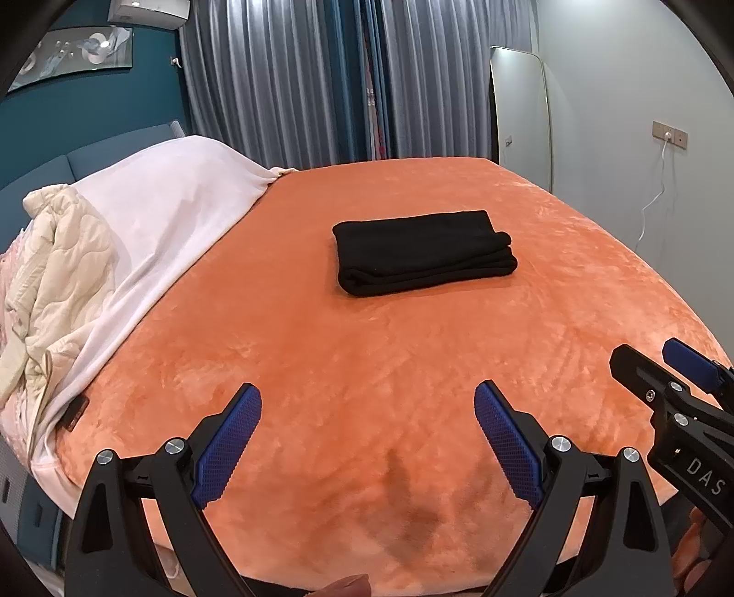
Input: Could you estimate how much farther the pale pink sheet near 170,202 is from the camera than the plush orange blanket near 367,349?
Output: 28.1 centimeters.
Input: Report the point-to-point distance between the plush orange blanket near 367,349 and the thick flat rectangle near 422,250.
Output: 20.7 centimeters.
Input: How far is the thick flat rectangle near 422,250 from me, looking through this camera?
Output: 46.3 centimeters.
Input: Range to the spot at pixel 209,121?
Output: 164.3 centimeters.
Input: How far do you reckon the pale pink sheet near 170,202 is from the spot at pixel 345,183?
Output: 69.1 centimeters.
